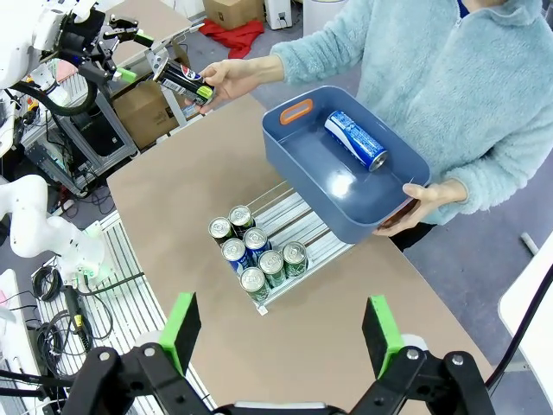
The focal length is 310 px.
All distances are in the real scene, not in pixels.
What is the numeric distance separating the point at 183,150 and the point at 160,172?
10.6cm

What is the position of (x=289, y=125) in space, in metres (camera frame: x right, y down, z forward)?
(0.027, -0.180, 0.608)

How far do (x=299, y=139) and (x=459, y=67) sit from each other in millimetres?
351

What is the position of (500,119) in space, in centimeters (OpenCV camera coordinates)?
(39.8, -16.9, 42.8)

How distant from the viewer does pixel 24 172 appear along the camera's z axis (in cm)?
198.0

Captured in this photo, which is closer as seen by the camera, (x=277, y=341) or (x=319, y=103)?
(x=319, y=103)

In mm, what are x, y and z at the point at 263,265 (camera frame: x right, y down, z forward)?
(-24, 105, 638)

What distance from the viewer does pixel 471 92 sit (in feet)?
1.44

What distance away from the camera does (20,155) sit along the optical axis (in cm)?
202.2

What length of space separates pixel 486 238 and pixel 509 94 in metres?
1.61

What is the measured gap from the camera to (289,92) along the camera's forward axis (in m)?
2.28

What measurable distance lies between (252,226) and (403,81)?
1.538 feet

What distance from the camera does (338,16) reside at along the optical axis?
2.051 ft

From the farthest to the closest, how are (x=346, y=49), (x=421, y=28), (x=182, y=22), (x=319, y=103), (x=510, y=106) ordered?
(x=182, y=22)
(x=346, y=49)
(x=319, y=103)
(x=421, y=28)
(x=510, y=106)

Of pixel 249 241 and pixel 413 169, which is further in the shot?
pixel 249 241

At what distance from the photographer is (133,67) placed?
6.861 ft

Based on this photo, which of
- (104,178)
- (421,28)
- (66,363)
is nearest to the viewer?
(421,28)

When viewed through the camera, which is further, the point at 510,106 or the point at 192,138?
the point at 192,138

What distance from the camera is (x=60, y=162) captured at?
196.4 cm

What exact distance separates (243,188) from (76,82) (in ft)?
5.04

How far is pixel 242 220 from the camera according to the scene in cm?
70.7

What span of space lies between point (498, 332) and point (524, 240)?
0.64 m

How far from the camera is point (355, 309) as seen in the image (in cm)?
71.2
